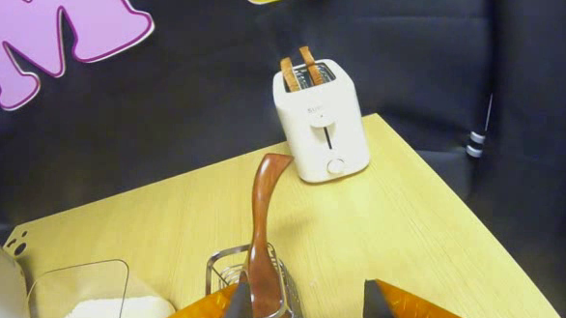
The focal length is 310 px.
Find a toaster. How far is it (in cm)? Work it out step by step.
Pixel: (319, 109)
Endpoints: (284, 129), (359, 111)
Size in pixels = sqrt((359 - 284)**2 + (129 - 111)**2) = 77 px
Real size ~ 11.4 cm
Distance from the camera = focal length * real size / size in pixels = 310 * 11.4 / 77 = 45.9 cm
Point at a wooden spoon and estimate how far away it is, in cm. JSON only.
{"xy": [264, 274], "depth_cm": 24.0}
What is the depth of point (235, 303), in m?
0.12
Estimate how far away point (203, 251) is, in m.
0.43
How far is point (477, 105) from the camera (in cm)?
56.6
